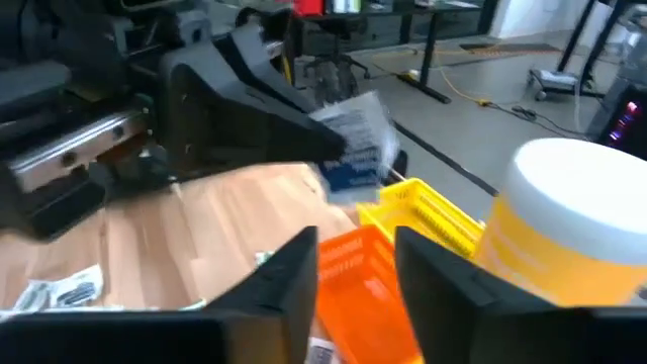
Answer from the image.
- What move in the plane at right angles to the fingers makes the tool tip face the cup head-on? Tell me briefly.
- You'd go 5.3 inches to the right and 2.1 inches down.
- Robot self-check: advance 10 inches in gripper direction; still short of the orange basket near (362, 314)? Return a boolean.
- false
- how much do we translate the arm in the plane perpendicular to the gripper's axis to target the orange basket
Tell me briefly.
- It needs 1.0 inches to the right and 8.1 inches down.
- How far to go forward till I'm level with the cup? Tell me briefly.
- That'd be 3.2 inches.
